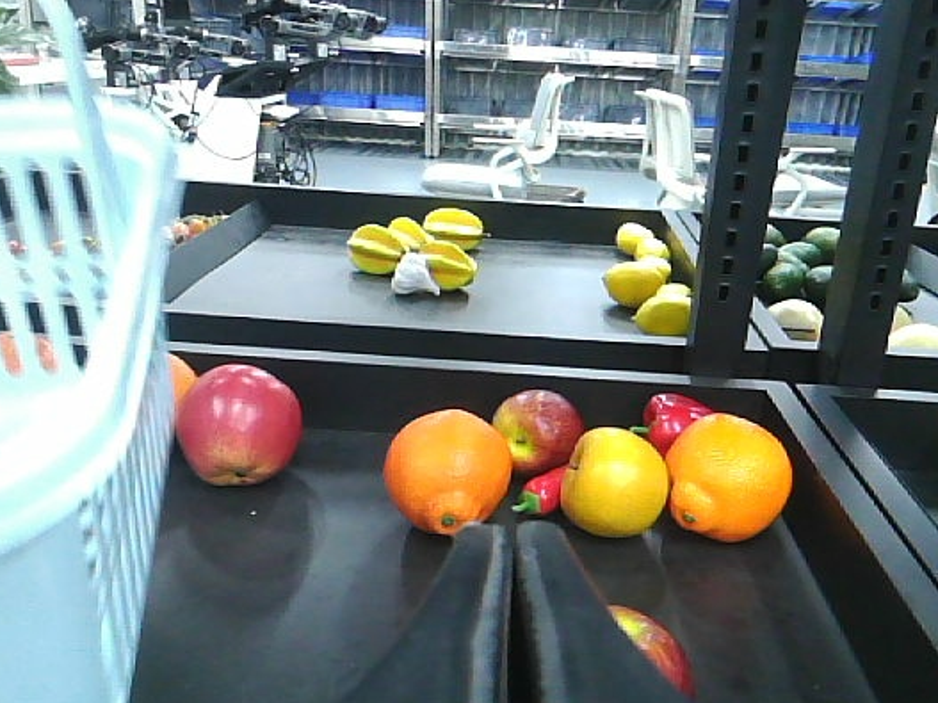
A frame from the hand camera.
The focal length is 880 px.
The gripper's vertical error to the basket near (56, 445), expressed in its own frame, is 3.0 cm down.
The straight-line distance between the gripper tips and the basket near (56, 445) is 16.1 cm.
